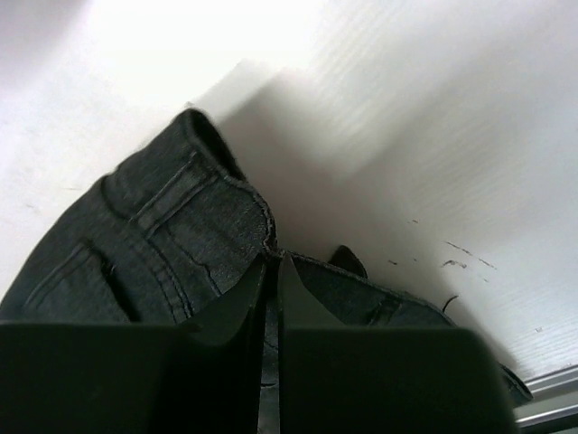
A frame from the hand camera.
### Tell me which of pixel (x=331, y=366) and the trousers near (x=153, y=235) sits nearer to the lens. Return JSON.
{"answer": "pixel (x=331, y=366)"}

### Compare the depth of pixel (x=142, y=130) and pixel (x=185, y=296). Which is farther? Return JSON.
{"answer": "pixel (x=142, y=130)"}

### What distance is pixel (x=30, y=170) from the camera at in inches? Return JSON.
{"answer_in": 8.6}

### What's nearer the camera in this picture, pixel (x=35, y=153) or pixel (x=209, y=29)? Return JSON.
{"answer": "pixel (x=209, y=29)"}

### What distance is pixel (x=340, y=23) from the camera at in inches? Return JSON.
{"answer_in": 6.1}

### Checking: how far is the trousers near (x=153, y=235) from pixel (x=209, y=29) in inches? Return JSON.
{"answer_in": 3.9}

